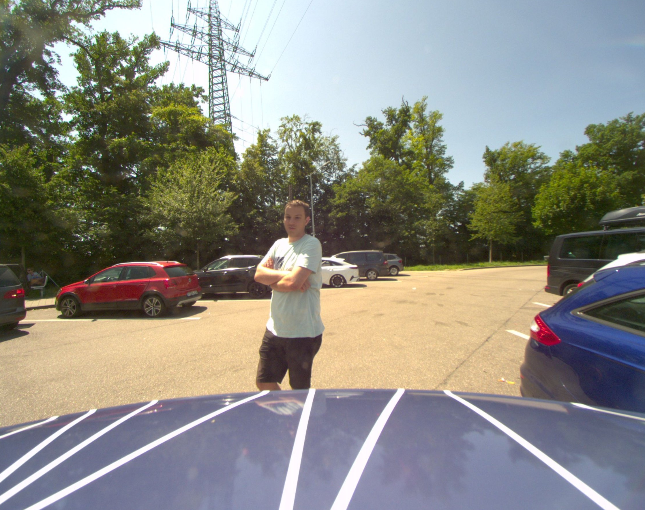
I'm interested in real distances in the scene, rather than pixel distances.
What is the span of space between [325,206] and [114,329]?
24.1 meters

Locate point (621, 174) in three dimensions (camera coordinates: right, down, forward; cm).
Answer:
(5085, -1364, 4677)

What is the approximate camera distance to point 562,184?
1006 inches

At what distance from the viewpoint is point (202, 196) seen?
18.4 metres

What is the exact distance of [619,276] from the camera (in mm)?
3666

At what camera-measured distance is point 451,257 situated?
36.7 m

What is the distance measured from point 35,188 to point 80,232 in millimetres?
8604

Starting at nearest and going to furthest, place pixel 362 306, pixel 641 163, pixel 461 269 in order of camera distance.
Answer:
pixel 362 306 → pixel 461 269 → pixel 641 163

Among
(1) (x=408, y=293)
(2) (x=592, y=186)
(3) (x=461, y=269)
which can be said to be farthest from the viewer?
(2) (x=592, y=186)

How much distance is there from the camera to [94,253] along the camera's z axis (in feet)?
59.6

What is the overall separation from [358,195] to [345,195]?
3.18m

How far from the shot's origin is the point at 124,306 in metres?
6.66

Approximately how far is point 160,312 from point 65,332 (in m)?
2.09

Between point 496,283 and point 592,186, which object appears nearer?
point 496,283

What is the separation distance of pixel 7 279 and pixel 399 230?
2613 centimetres

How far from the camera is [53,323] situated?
6883 mm

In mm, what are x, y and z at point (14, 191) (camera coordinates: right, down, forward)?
(-14099, -2912, 11535)

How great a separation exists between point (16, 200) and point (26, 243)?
6.53ft

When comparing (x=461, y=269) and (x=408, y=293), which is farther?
(x=461, y=269)

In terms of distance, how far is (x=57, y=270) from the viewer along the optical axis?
1835cm

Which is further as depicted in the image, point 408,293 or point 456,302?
point 408,293

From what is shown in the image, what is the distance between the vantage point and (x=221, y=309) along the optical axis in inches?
325

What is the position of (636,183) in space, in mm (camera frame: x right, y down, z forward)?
(54354, -12294, 47724)
